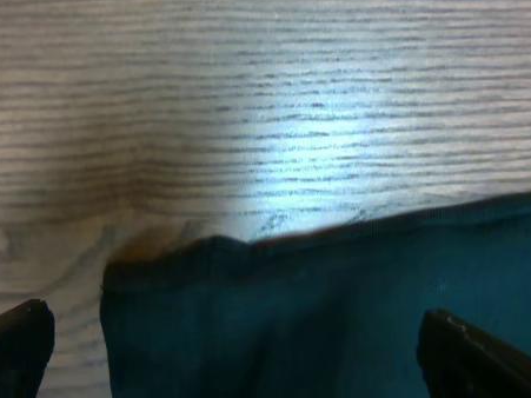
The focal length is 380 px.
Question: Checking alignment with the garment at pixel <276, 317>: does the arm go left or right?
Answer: right

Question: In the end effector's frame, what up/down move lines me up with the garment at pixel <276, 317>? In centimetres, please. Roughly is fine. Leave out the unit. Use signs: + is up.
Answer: -4

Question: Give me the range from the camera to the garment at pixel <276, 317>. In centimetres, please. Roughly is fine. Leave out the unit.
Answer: 14

